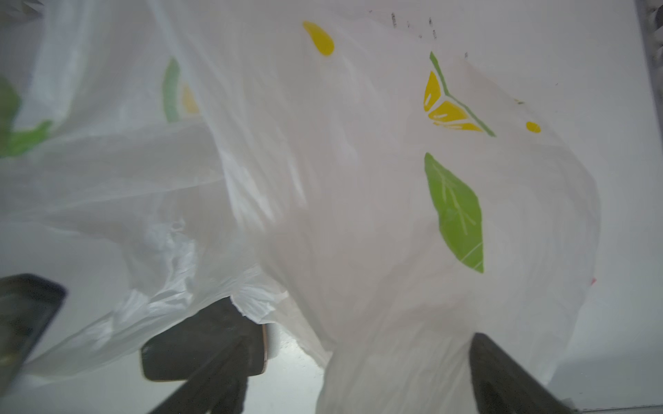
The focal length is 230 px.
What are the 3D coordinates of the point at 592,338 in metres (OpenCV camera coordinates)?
(0.316, 0.151, 0.296)

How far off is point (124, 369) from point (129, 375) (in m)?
0.012

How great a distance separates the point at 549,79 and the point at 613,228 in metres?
0.197

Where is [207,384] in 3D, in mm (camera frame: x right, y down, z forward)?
(-40, 47, 67)

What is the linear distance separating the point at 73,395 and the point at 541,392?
2.127 feet

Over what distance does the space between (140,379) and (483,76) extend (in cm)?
67.0

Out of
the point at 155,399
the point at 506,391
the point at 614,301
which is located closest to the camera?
the point at 506,391

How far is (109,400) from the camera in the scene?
0.377 m

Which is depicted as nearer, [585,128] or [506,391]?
[506,391]

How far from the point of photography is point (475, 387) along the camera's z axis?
3.40 inches

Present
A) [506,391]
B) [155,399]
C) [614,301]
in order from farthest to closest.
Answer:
[155,399], [614,301], [506,391]

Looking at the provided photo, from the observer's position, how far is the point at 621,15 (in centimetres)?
29.7

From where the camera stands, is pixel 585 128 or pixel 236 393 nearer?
pixel 236 393

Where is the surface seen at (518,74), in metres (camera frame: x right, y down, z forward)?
(0.231, -0.176, 0.313)

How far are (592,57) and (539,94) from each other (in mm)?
76

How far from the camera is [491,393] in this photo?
0.079m

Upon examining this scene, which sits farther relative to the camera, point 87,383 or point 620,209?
point 87,383

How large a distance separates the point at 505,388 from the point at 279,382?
1.162ft

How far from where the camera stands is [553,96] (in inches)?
12.04

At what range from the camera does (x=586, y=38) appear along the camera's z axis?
302mm

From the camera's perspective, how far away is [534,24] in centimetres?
31.2

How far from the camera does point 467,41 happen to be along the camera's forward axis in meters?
0.322

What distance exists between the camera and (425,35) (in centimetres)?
32.9
